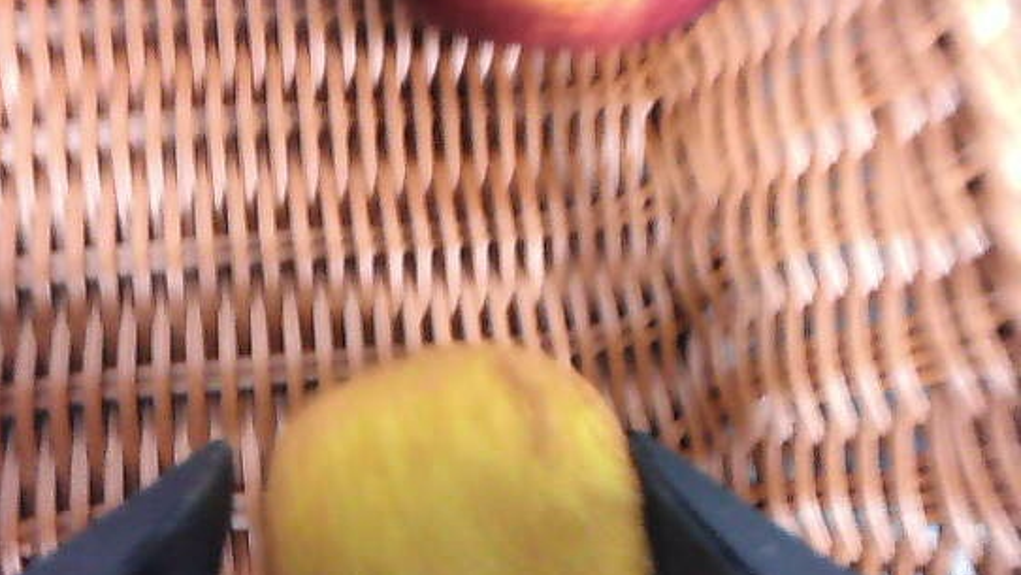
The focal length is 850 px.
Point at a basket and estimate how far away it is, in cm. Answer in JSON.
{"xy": [157, 174], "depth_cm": 15.1}
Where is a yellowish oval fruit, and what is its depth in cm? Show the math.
Position in the image: (458, 547)
Endpoints: (266, 525), (641, 525)
Span in the image = 641 - 266 = 375 px
Actual span: about 4.5 cm
Distance = focal length * actual span / span in the image = 850 * 4.5 / 375 = 10.2 cm
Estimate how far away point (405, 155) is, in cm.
15.9
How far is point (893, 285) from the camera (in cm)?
12.7
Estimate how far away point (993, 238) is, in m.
0.116
